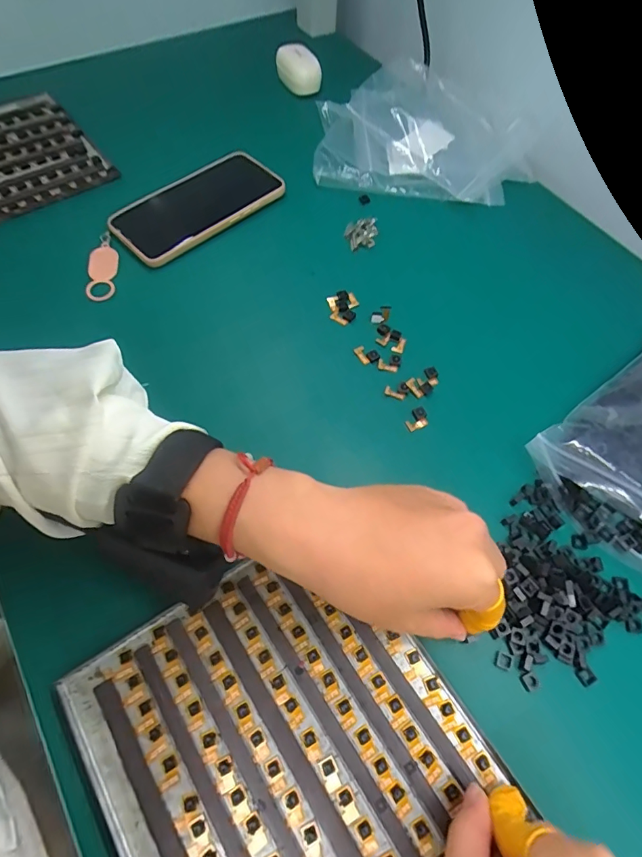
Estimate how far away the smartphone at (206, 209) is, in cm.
43.5
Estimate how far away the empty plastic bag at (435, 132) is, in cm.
49.3
